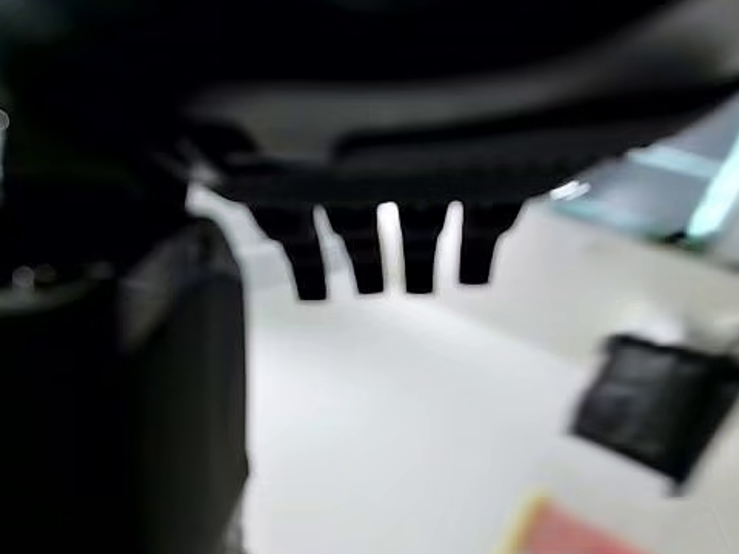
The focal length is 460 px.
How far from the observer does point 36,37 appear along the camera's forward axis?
0.182 feet

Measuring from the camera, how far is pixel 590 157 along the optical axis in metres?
0.065

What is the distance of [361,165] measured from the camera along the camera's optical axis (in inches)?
2.66

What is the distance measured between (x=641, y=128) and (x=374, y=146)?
0.037m

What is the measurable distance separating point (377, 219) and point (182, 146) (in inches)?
2.26

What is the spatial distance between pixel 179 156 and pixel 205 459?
0.058m

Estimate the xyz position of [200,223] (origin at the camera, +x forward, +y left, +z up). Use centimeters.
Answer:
(8.8, 3.1, 1.0)

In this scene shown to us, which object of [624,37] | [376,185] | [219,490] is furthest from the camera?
[219,490]

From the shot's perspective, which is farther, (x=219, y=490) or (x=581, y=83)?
(x=219, y=490)

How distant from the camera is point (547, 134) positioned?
6.2 cm

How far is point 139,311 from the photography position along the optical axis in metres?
0.078

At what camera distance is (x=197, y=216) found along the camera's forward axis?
9.0 cm

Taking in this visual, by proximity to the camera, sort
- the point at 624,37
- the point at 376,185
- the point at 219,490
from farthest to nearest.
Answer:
the point at 219,490 > the point at 376,185 > the point at 624,37

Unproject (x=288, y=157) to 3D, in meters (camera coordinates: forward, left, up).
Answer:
(0.065, 0.011, 0.016)

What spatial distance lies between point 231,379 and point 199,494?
22mm

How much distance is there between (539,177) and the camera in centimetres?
7.2

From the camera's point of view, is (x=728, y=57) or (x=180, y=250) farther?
(x=180, y=250)

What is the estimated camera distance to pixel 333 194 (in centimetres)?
7.8

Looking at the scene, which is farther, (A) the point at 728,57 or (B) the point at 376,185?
(B) the point at 376,185

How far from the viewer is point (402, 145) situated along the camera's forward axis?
63 millimetres

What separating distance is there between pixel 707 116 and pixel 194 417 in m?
0.096

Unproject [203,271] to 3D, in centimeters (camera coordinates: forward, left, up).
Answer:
(9.0, 3.1, 0.1)
